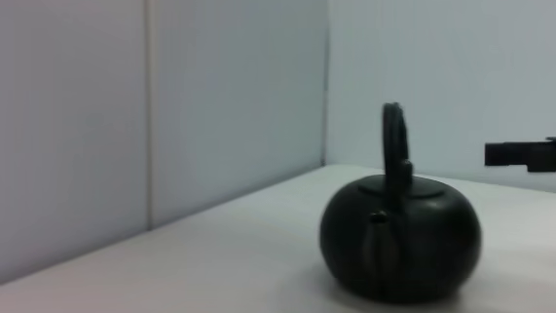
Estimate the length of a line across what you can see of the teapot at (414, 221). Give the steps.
Physical span ≈ 11.4 cm
Edge pixels: (349, 183), (478, 258)
Apparent span = sqrt((478 - 349)^2 + (258 - 183)^2) = 149 px
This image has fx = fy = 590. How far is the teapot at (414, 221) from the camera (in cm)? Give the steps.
Distance = focal length * physical span / apparent span = 590 * 11.4 / 149 = 45.1 cm
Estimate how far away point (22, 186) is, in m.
0.51
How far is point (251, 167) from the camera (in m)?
0.81
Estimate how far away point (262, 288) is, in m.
0.50
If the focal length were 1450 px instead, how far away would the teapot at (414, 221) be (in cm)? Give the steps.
Distance = focal length * physical span / apparent span = 1450 * 11.4 / 149 = 110.9 cm
